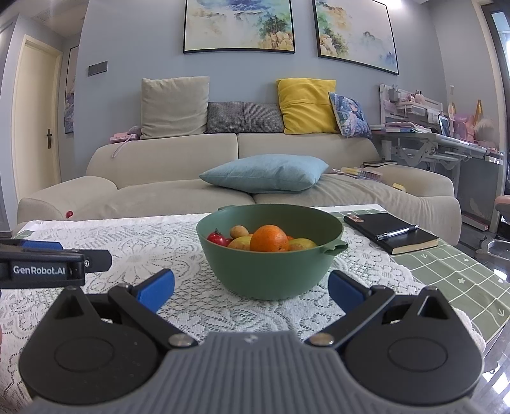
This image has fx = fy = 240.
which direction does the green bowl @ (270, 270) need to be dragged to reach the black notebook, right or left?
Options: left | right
right
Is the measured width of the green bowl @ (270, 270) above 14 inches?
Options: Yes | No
No
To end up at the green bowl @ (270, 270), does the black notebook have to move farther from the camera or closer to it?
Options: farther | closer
closer
